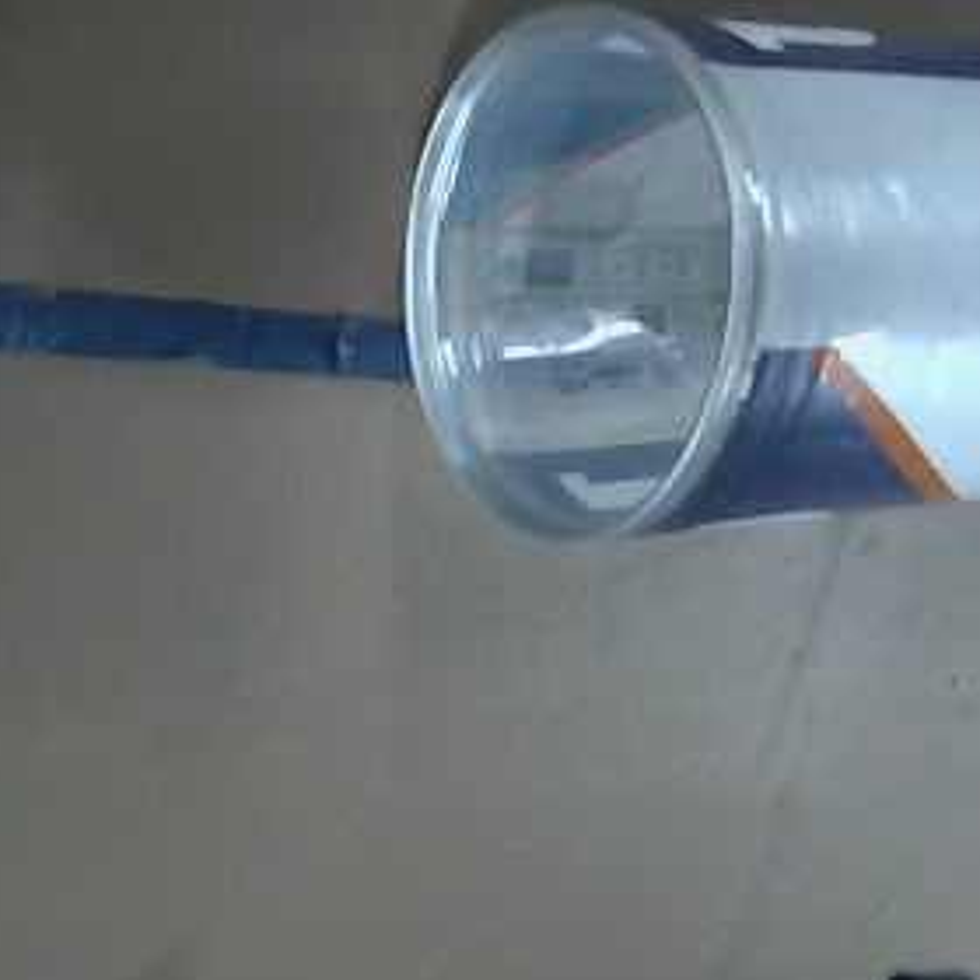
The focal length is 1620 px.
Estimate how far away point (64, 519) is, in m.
0.25
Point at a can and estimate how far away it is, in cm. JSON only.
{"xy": [736, 271], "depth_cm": 19.8}
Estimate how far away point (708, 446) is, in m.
0.20
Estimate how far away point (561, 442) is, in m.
0.25
